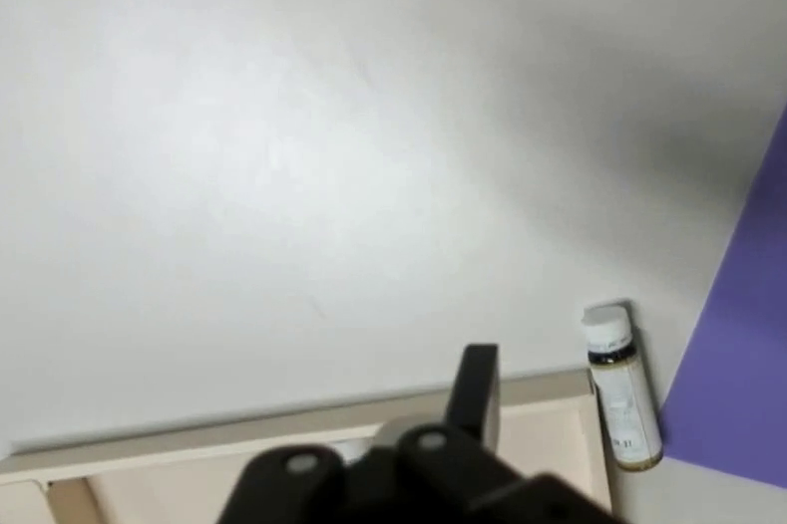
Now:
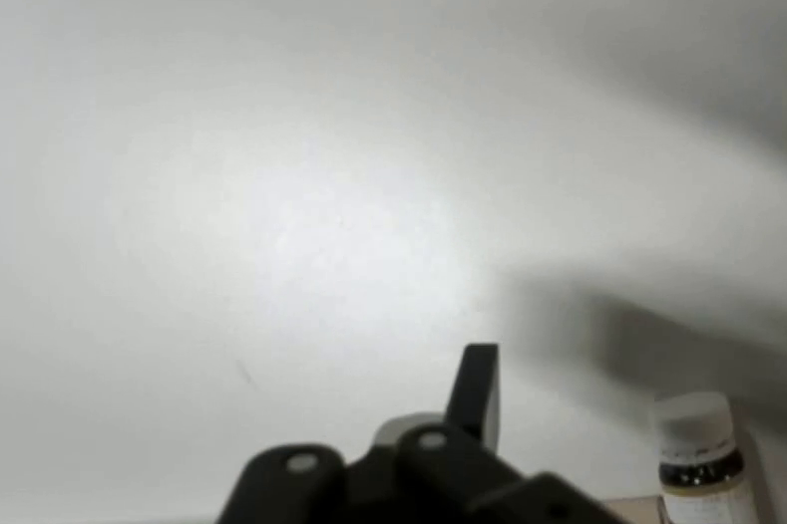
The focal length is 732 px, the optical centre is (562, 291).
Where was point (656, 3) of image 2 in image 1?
[576, 68]
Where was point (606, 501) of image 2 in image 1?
[556, 373]
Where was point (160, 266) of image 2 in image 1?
[254, 247]
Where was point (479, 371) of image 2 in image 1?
on the gripper
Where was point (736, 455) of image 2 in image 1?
[632, 344]
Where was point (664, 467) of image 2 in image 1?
[591, 353]
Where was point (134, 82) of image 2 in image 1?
[224, 126]
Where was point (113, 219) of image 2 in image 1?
[217, 218]
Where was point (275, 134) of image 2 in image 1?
[328, 158]
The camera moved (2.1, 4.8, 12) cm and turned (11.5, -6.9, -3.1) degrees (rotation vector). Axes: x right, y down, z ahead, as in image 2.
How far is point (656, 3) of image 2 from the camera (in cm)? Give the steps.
In image 1: (576, 68)
Lens distortion: small
Without the rotation = (576, 68) rotated by (-11.5, 6.9, 3.1) degrees = (671, 223)
Shift in y = 223 − 3 = 220 px
Pixels from centre = 223 − 291 = -68 px
Depth = (focal length × move down − pixels from centre × move ahead) / shift = (732 × 4.8 − (-68) × 12) / 220 = (3513.6 − (-816)) / 220 = 4329.6 / 220 = 19.7 cm
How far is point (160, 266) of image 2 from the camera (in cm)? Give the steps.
In image 1: (254, 247)
Lens distortion: small
Without the rotation = (254, 247) rotated by (-11.5, 6.9, 3.1) degrees = (351, 380)
Shift in x = 351 − 160 = 191 px
Pixels from centre = 351 − 562 = -211 px
Depth = (focal length × move right − pixels from centre × move ahead) / shift = (732 × 2.1 − (-211) × 12) / 191 = (1537.2 − (-2532)) / 191 = 4069.2 / 191 = 21.3 cm
